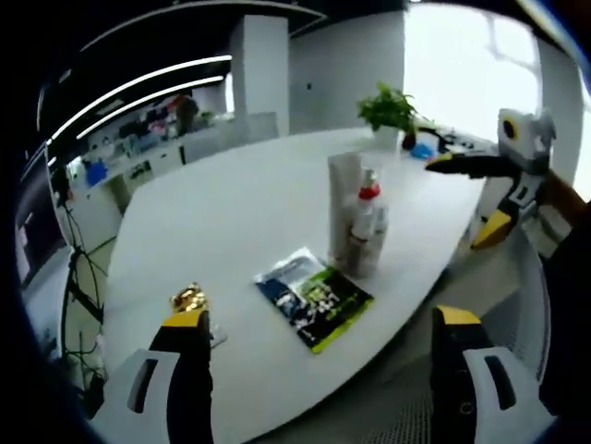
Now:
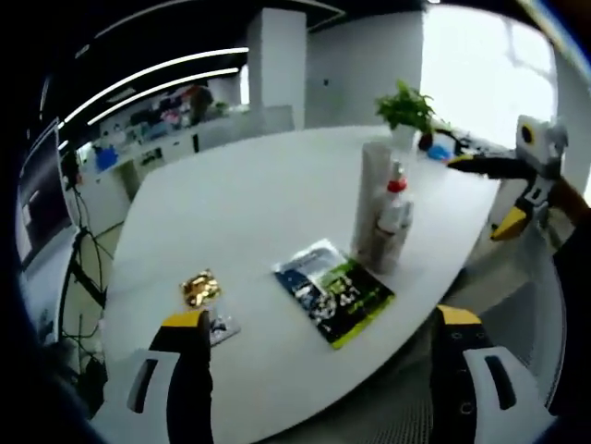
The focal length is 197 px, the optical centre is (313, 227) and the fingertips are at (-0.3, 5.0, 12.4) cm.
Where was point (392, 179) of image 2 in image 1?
[364, 187]
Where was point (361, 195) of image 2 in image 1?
[332, 205]
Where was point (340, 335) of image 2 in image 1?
[319, 340]
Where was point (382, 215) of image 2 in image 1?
[355, 223]
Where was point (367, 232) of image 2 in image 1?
[342, 240]
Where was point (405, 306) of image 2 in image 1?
[385, 309]
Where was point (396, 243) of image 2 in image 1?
[372, 249]
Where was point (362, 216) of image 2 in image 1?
[335, 226]
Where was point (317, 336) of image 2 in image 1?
[297, 342]
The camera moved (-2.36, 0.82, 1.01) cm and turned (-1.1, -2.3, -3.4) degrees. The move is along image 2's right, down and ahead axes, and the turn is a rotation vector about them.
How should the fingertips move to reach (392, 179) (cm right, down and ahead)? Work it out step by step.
In image 1: (364, 187)
Lens distortion: too large to triangulate
Estimated depth ≈ 25.0 cm
Right of the camera ≈ 10.9 cm
Down from the camera ≈ -6.6 cm
From the fingertips = (right, down, depth) - fingertips = (10.9, -6.6, 25.0) - (-0.3, 5.0, 12.4) = (11.2, -11.6, 12.6) cm
Would closing now pinch that exact spot? no
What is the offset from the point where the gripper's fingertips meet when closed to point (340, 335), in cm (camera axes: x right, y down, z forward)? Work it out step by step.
In image 1: (319, 340)
Lens distortion: too large to triangulate
Estimated depth ≈ 21.2 cm
Right of the camera ≈ 3.2 cm
Down from the camera ≈ 13.0 cm
From the fingertips = (right, down, depth) - fingertips = (3.2, 13.0, 21.2) - (-0.3, 5.0, 12.4) = (3.5, 8.0, 8.8) cm
Would closing now pinch that exact spot? no
